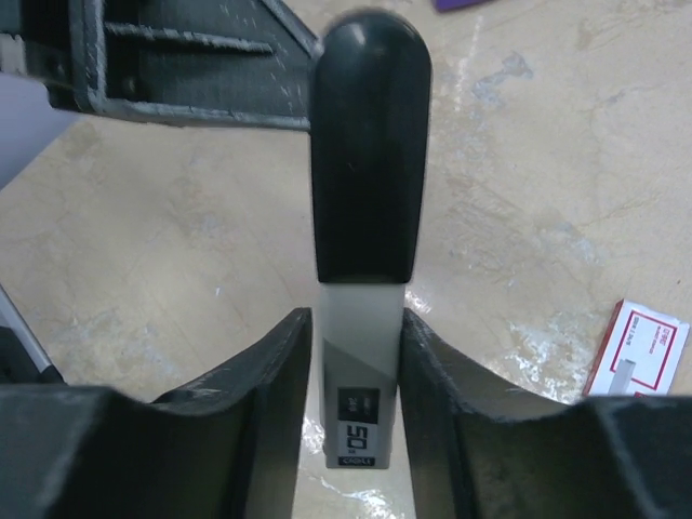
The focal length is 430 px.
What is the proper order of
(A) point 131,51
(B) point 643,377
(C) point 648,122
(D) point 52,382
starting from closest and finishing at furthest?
(A) point 131,51, (B) point 643,377, (C) point 648,122, (D) point 52,382

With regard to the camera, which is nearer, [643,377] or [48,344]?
[643,377]

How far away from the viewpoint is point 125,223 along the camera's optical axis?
15.59 inches

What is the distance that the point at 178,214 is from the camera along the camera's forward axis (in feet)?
1.27

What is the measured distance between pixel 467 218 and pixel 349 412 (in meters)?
0.23

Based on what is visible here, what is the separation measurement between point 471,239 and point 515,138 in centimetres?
9.4

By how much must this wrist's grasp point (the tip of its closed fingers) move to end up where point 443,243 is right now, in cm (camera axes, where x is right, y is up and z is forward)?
(6.9, 3.5, 17.4)

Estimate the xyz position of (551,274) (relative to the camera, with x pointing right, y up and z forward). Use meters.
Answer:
(0.139, -0.006, 0.298)

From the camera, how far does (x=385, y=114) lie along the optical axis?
0.299 ft

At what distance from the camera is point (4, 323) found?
382 mm

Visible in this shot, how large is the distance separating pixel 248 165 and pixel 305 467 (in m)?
0.26

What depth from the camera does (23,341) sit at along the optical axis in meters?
0.37

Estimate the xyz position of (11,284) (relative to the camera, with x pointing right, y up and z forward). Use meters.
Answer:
(-0.327, -0.018, 0.400)

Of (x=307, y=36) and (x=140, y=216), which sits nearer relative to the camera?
(x=307, y=36)

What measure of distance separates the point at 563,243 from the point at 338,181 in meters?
0.26

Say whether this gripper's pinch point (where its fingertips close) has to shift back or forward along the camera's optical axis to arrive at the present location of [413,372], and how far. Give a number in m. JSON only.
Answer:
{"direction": "back", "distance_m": 0.045}

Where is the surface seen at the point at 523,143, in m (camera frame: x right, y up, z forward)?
(0.135, 0.098, 0.337)

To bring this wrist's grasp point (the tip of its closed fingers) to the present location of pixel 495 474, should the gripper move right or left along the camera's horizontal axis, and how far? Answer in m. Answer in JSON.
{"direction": "right", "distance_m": 0.020}

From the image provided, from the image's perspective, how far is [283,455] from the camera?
0.10 metres

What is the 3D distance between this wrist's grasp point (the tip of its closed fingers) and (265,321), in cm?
19.7

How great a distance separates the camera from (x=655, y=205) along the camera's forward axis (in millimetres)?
299

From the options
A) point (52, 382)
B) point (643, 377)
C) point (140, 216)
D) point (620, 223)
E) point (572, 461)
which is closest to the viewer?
point (572, 461)

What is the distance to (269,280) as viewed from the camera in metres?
0.34

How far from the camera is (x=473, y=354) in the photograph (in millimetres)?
292

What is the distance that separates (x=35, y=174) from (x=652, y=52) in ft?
1.95

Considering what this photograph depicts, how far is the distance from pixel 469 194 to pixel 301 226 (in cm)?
13.8

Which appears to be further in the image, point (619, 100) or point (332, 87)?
point (619, 100)
